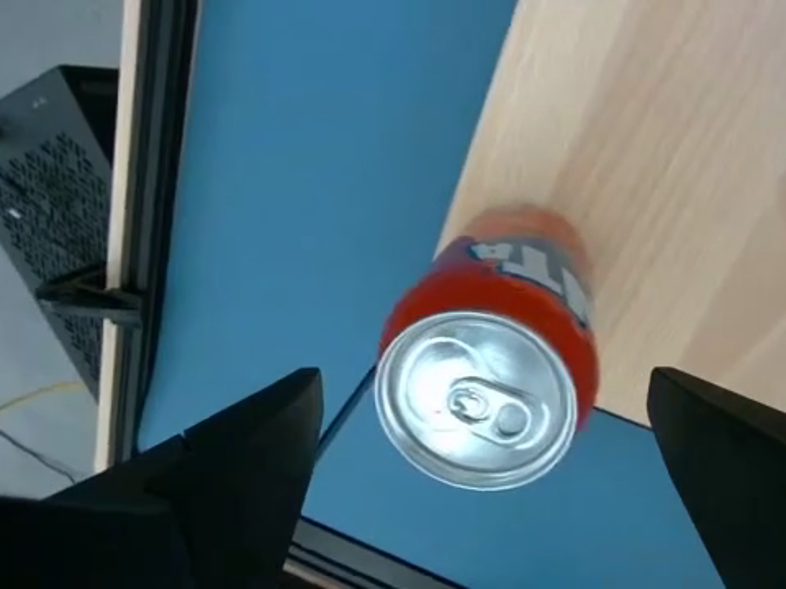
From the fingertips, the distance to the orange-red soda can @ (485, 385) comes to 36 mm.
